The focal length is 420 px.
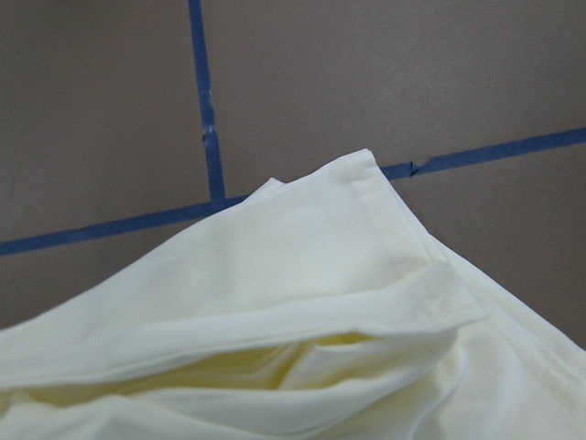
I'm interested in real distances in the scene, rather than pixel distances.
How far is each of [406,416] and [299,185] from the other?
14.2 centimetres

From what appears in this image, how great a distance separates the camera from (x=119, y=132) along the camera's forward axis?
29.8 centimetres

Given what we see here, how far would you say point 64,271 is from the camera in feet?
0.87

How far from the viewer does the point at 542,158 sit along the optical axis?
0.26 meters

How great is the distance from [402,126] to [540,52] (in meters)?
0.11

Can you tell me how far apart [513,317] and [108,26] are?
36.0cm

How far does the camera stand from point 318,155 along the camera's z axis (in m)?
0.27

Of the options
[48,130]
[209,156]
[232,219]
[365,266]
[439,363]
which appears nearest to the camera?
[439,363]

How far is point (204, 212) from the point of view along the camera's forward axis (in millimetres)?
269

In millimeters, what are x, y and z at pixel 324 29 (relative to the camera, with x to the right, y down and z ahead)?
(23, -140, 315)

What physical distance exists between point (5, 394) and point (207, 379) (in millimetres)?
112

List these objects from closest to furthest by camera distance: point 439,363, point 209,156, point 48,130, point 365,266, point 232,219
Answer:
1. point 439,363
2. point 365,266
3. point 232,219
4. point 209,156
5. point 48,130

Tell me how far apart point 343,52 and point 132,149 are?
0.16 m

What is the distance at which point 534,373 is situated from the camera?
21.3 cm

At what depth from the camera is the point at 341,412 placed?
0.20m

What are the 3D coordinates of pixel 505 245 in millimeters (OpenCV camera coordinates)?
(120, 15, 240)

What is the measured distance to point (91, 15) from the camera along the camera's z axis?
0.35 metres

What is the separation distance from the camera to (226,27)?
1.077 feet

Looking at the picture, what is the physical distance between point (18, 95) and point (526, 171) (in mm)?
366

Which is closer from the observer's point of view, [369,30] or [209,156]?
[209,156]

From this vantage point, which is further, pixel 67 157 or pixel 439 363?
pixel 67 157

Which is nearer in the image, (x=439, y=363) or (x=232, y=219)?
(x=439, y=363)

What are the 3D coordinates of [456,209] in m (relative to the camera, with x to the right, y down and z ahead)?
(0.096, -0.005, 0.250)
